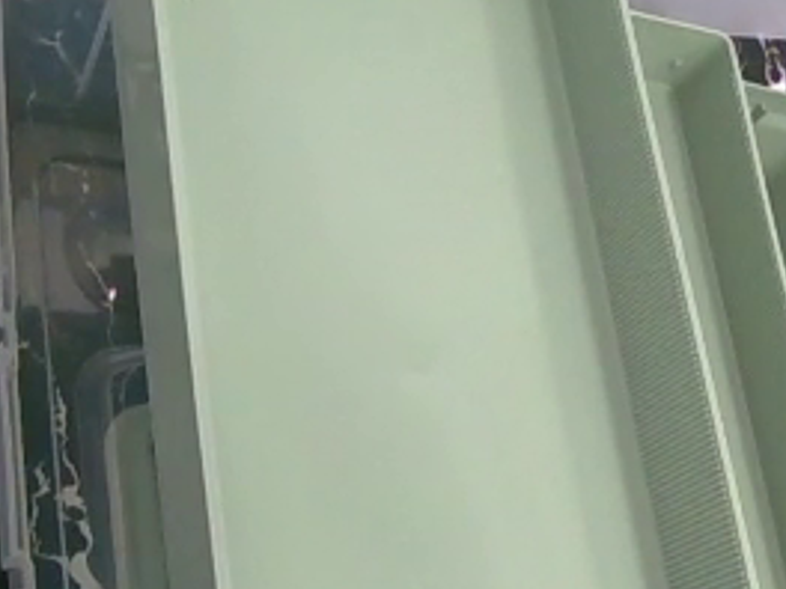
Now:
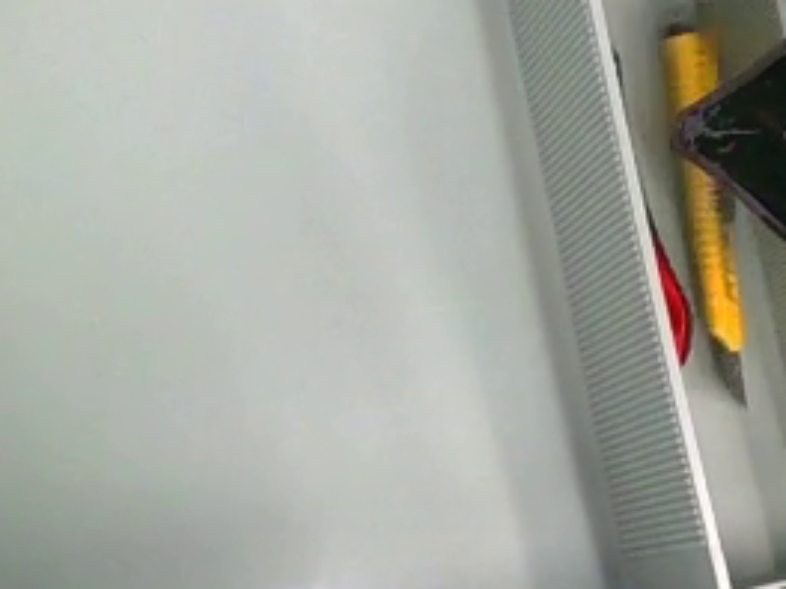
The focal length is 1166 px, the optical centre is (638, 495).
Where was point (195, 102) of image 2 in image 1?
[417, 492]
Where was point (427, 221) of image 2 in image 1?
[578, 580]
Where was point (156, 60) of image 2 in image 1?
[391, 461]
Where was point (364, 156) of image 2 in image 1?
[534, 530]
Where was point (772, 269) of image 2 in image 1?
out of view
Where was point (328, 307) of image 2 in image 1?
out of view
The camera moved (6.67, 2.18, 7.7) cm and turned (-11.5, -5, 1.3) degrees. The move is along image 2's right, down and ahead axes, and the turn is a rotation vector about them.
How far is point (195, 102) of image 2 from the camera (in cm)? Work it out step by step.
Same point in image 1: (417, 492)
Lens distortion: small
Corrected for the turn = (417, 492) rotated by (11.5, 5, -1.3) degrees = (515, 260)
Parallax in x = 515 - 195 = 320 px
Pixels from centre = 515 - 638 = -123 px
Depth = (focal length * move right - pixels from centre * move ahead) / parallax = (1166 * 6.67 - (-123) * 7.7) / 320 = (7777.22 - (-947.1)) / 320 = 8724.32 / 320 = 27.3 cm
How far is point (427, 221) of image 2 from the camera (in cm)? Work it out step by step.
Same point in image 1: (578, 580)
Lens distortion: small
Corrected for the turn = (578, 580) rotated by (11.5, 5, -1.3) degrees = (679, 345)
Parallax in x = 679 - 427 = 252 px
Pixels from centre = 679 - 638 = 41 px
Depth = (focal length * move right - pixels from centre * move ahead) / parallax = (1166 * 6.67 - 41 * 7.7) / 252 = (7777.22 - 315.7) / 252 = 7461.52 / 252 = 29.6 cm
